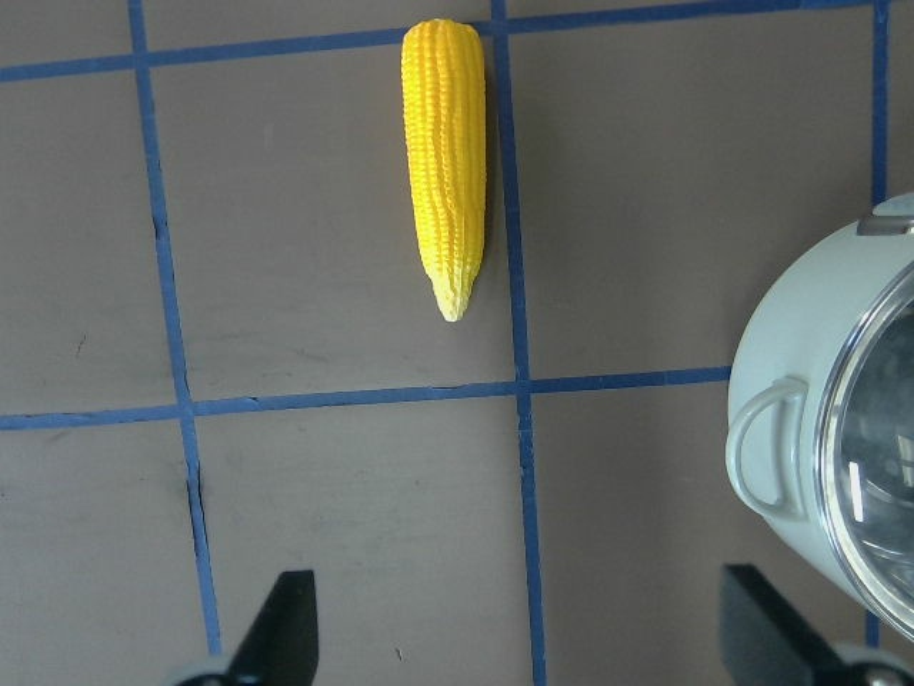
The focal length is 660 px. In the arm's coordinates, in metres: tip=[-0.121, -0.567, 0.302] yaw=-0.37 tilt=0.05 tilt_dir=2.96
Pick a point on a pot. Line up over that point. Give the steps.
Pot: pixel (820, 439)
Spot straight below the gripper: (499, 378)
Gap right in the picture ≈ 0.152 m
Gap up in the picture ≈ -0.008 m
Picture right, in the arm's axes = (cos(yaw), sin(yaw)) = (cos(-0.37), sin(-0.37)) = (0.932, -0.362)
Picture up, in the arm's axes = (-sin(yaw), cos(yaw)) = (0.362, 0.932)
Move = gap right · picture right + gap up · picture up = 0.152 · (0.932, -0.362) + (-0.008) · (0.362, 0.932) = (0.139, -0.062) m
Target = tip + move = (-0.121, -0.567) + (0.139, -0.062) = (0.018, -0.629) m
Length of the move = √(0.139² + (-0.062)²) = 0.152 m
Lined up before moving (within 0.02 m)? 0.152 ≥ 0.02, so no
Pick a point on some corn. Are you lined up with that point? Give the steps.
Corn: pixel (443, 49)
Spot straight below the gripper: (499, 378)
Gap right in the picture ≈ -0.033 m
Gap up in the picture ≈ 0.205 m
Picture right, in the arm's axes = (cos(yaw), sin(yaw)) = (cos(-0.37), sin(-0.37)) = (0.932, -0.362)
Picture up, in the arm's axes = (-sin(yaw), cos(yaw)) = (0.362, 0.932)
Move = gap right · picture right + gap up · picture up = -0.033 · (0.932, -0.362) + 0.205 · (0.362, 0.932) = (0.043, 0.203) m
Target = tip + move = (-0.121, -0.567) + (0.043, 0.203) = (-0.078, -0.364) m
Length of the move = √(0.043² + 0.203²) = 0.208 m
Lined up (within 0.02 m)? 0.208 ≥ 0.02, so no
